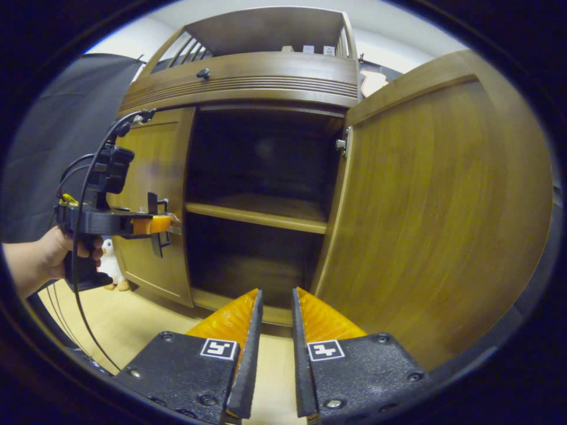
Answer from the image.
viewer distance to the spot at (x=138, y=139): 30 cm.
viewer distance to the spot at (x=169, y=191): 33 cm.
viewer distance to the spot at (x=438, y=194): 9 cm.
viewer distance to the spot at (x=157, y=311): 43 cm.
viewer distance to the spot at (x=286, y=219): 36 cm.
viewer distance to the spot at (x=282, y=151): 64 cm.
